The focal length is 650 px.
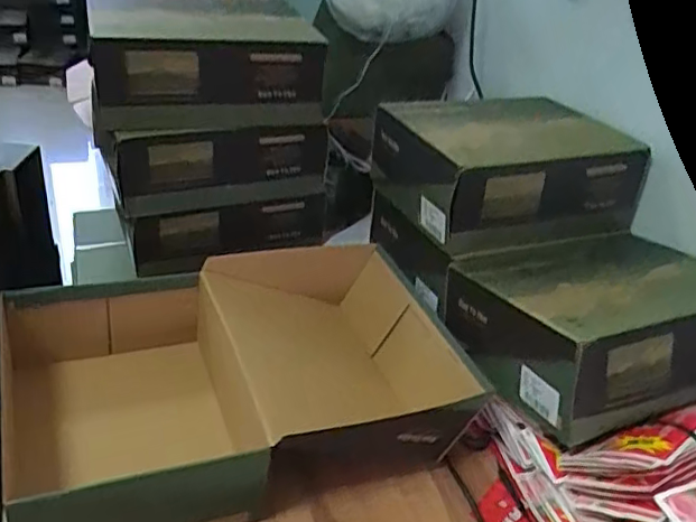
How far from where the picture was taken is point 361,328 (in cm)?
98.2

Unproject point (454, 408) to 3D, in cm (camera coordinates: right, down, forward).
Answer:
(12.3, 17.0, 74.7)

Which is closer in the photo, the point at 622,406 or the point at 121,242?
the point at 622,406

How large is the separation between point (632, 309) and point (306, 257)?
46.2 cm

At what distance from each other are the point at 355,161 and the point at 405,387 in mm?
505

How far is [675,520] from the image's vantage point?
607 millimetres

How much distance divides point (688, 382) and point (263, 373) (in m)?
0.54

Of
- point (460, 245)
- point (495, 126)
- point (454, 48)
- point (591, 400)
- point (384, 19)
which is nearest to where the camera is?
point (591, 400)

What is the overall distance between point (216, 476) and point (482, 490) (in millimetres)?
348

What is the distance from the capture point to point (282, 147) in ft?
3.31

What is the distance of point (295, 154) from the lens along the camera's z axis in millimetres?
1030

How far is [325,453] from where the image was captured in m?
0.71

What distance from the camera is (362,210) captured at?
3.954ft

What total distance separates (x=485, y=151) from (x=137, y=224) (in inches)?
21.33

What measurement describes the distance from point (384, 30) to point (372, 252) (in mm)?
501

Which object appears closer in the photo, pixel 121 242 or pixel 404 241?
pixel 404 241

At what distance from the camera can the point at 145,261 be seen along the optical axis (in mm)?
1054

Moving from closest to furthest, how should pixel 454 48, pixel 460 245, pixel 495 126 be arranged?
1. pixel 460 245
2. pixel 495 126
3. pixel 454 48

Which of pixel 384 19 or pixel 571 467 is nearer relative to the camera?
pixel 571 467

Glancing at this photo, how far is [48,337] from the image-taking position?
89.5 centimetres

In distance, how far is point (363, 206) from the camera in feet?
3.94

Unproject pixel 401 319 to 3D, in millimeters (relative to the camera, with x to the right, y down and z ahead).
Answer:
(79, 86, 950)

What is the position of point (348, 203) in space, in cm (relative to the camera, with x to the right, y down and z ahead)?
(0.0, -10.5, 117.6)
